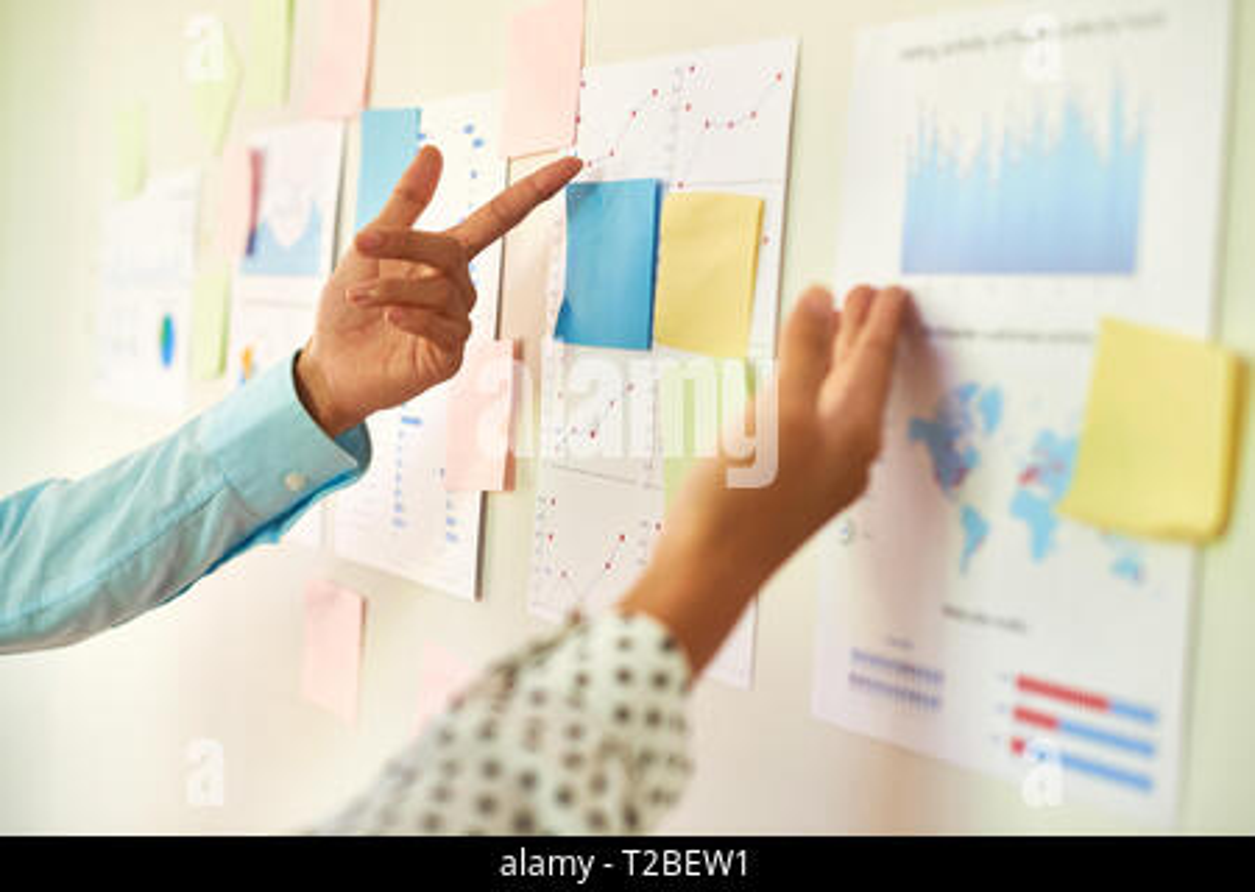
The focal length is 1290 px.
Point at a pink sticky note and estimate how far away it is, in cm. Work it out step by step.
Pixel: (481, 419)
Opposite edges: (472, 489), (489, 341)
Apparent size = √((489 - 472)² + (489 - 341)²) = 149 px
Real size ≈ 8.0 cm
Depth = focal length × real size / apparent size = 1290 × 8.0 / 149 = 69.3 cm
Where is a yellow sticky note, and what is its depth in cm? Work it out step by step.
Pixel: (1155, 436)
Opposite edges: (1147, 536), (1167, 333)
Apparent size = √((1167 - 1147)² + (536 - 333)²) = 204 px
Real size ≈ 7.3 cm
Depth = focal length × real size / apparent size = 1290 × 7.3 / 204 = 46.2 cm
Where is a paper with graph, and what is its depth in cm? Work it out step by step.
Pixel: (617, 386)
Opposite edges: (584, 609), (712, 51)
Apparent size = √((712 - 584)² + (609 - 51)²) = 572 px
Real size ≈ 27.2 cm
Depth = focal length × real size / apparent size = 1290 × 27.2 / 572 = 61.3 cm
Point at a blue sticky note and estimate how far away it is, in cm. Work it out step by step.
Pixel: (609, 263)
Opposite edges: (603, 344), (617, 182)
Apparent size = √((617 - 603)² + (344 - 182)²) = 163 px
Real size ≈ 7.8 cm
Depth = focal length × real size / apparent size = 1290 × 7.8 / 163 = 61.7 cm
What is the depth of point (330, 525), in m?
0.799
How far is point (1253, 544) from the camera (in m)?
0.451
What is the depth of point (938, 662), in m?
0.517
